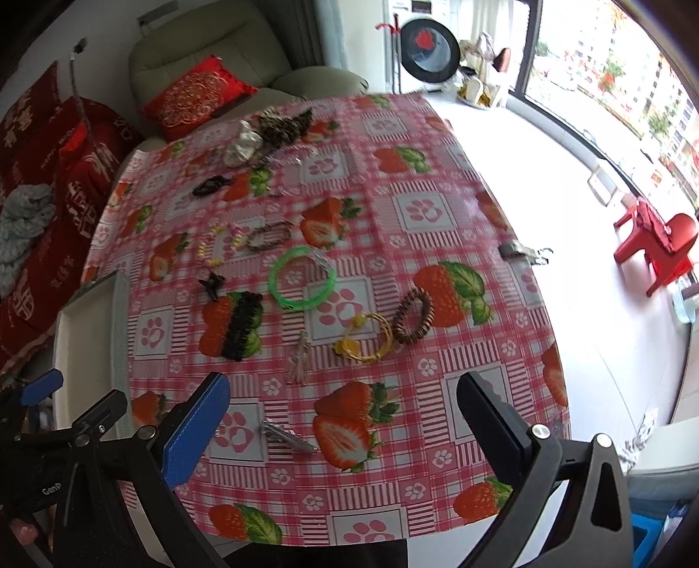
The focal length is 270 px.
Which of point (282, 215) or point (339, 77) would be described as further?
point (339, 77)

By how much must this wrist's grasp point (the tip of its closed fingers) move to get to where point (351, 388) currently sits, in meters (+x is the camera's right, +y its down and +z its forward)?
(0.007, 0.051, 0.122)

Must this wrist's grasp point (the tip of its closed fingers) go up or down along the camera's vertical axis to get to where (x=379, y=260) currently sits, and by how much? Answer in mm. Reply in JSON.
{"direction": "up", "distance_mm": 81}

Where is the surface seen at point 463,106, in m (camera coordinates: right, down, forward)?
(0.946, -1.494, 1.540)

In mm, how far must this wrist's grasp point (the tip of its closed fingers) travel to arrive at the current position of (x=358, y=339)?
142

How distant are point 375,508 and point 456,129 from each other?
191.0 cm

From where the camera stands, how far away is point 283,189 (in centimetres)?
38.1

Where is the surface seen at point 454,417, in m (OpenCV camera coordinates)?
(0.109, 0.117, 0.228)

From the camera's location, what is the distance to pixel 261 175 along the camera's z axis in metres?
0.40

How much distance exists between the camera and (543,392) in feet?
0.73

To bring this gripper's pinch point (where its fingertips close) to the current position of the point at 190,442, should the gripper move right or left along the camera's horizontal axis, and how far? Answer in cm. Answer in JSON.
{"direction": "left", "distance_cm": 5.3}

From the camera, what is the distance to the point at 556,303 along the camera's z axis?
86.0 centimetres

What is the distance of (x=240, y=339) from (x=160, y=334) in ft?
0.42

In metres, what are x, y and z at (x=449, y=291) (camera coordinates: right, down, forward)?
(0.120, -0.007, 0.285)

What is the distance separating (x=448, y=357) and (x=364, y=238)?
17.2 cm

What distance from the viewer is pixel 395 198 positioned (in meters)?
0.35

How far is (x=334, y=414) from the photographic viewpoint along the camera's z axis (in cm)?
24.1

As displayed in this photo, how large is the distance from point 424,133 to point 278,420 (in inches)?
20.37

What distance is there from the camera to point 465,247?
0.31 meters

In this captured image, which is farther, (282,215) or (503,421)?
(282,215)

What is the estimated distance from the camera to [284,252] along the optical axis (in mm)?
327

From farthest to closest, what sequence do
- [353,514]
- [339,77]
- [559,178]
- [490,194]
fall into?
[559,178], [339,77], [490,194], [353,514]

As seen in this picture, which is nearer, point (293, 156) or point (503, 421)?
point (503, 421)

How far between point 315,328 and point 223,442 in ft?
0.53

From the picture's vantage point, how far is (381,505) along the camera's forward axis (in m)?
0.20

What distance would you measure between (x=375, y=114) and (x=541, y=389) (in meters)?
0.56

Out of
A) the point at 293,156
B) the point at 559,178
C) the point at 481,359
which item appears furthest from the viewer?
the point at 559,178
